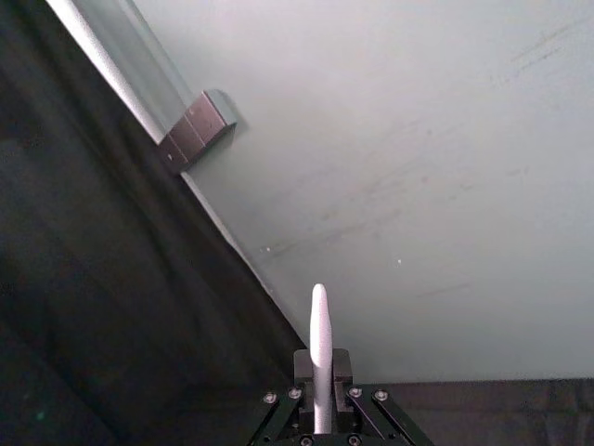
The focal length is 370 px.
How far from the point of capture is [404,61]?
59.4cm

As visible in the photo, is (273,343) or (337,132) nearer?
(337,132)

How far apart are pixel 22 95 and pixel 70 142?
0.472 ft

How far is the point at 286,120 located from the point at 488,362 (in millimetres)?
671

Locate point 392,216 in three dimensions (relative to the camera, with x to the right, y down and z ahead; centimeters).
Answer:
(19.3, -1.4, 73.7)

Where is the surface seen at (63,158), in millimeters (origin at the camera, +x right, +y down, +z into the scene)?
(-568, -159, 884)

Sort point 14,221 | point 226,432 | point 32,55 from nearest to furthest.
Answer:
point 226,432 → point 14,221 → point 32,55

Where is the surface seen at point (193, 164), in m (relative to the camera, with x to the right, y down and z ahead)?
(-0.274, -0.156, 0.971)

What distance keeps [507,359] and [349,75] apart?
65.0 centimetres

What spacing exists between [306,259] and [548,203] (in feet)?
1.704

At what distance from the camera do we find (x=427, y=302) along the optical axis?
0.787m

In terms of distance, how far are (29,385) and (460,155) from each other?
0.984 meters

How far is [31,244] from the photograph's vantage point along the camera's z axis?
826 mm

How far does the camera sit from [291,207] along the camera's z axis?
0.863 metres

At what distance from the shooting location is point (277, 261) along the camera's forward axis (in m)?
0.978

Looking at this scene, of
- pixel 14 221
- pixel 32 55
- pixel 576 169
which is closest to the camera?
pixel 576 169

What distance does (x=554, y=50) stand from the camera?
49.3 cm

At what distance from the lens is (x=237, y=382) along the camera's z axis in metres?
1.013

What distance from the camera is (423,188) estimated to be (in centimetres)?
67.5

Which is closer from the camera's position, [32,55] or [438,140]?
[438,140]

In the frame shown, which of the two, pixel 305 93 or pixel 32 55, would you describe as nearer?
pixel 305 93

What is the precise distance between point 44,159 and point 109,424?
64.9cm

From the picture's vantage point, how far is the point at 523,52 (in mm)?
510
